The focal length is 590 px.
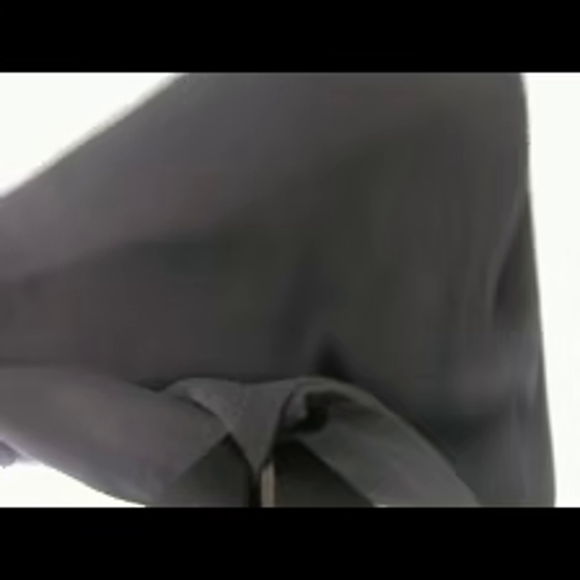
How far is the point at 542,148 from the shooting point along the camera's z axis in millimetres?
192

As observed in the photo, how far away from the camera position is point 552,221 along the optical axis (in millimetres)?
195

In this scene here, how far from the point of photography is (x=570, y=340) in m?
0.200

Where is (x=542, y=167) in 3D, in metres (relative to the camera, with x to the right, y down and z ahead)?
(0.094, -0.050, 0.193)

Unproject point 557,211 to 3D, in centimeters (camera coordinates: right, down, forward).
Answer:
(9.9, -3.6, 19.3)

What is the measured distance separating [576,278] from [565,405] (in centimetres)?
4.6

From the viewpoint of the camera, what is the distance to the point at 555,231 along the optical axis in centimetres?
19.5

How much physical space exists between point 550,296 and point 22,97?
33.0 cm

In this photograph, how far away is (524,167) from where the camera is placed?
0.650ft

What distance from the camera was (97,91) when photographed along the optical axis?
328mm

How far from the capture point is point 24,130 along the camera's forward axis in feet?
1.242

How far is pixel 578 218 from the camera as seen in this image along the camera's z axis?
0.189m

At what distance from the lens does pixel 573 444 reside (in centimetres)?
21.0

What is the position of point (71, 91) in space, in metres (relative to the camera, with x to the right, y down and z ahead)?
(-0.105, -0.134, 0.345)
